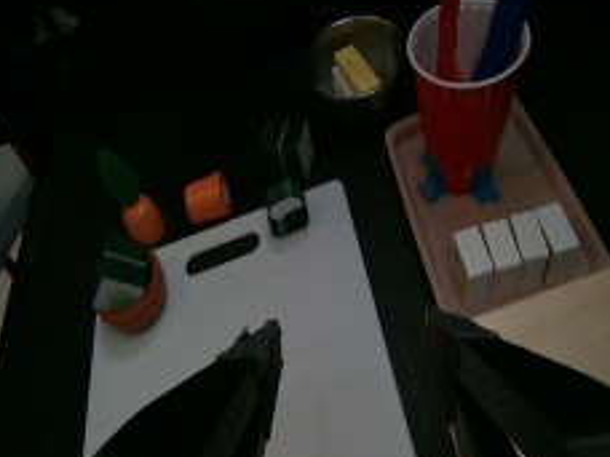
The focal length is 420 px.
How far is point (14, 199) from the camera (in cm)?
89.1
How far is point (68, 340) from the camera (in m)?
0.425
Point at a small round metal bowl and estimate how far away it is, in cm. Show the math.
Location: (383, 46)
Endpoints: (332, 112), (373, 16)
Span in the image = √((373 − 332)² + (112 − 16)²) = 104 px
Physical span ≈ 11.8 cm
Distance from the camera = focal length × physical span ÷ span in the image = 420 × 11.8 ÷ 104 = 47.7 cm
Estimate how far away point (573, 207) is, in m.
0.384
